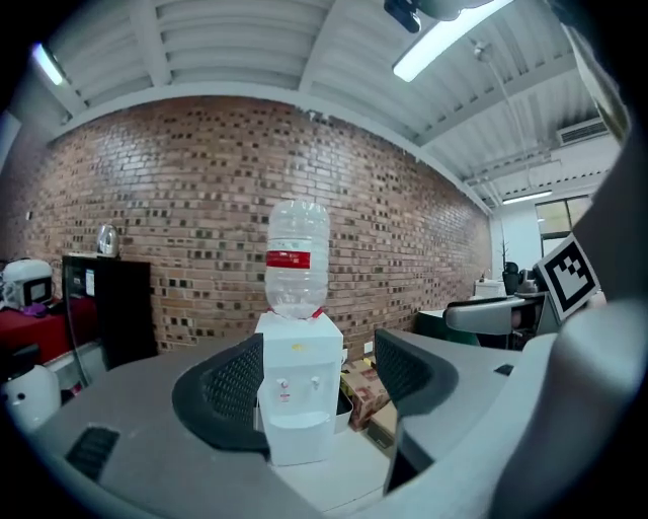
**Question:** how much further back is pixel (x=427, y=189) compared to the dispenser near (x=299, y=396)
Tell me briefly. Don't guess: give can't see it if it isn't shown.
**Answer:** My estimate is 114.9 centimeters.

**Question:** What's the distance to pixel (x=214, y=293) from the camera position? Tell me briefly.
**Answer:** The camera is 79.3 centimeters from pixel (x=214, y=293).

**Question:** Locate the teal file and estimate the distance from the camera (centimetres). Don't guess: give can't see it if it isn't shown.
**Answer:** can't see it

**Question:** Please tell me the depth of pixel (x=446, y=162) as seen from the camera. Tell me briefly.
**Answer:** I'd estimate 201.9 centimeters.

